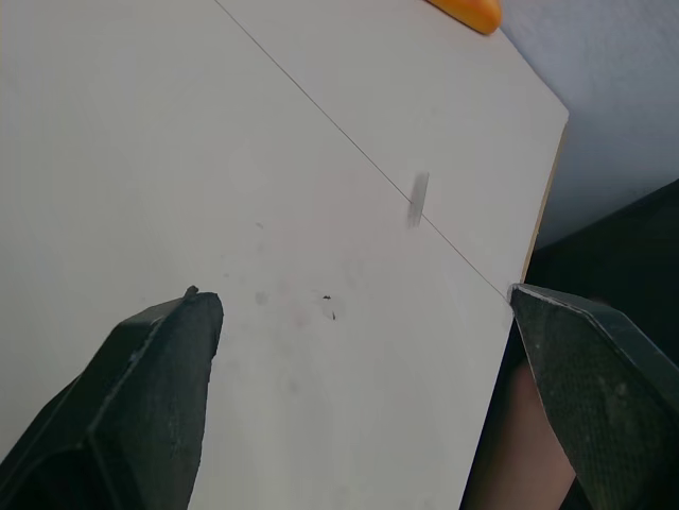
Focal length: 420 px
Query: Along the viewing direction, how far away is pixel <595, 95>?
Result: I'd estimate 0.550 m.
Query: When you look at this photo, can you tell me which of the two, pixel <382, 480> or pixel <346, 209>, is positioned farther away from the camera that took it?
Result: It's pixel <346, 209>.
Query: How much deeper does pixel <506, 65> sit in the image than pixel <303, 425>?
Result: Looks like 0.322 m.
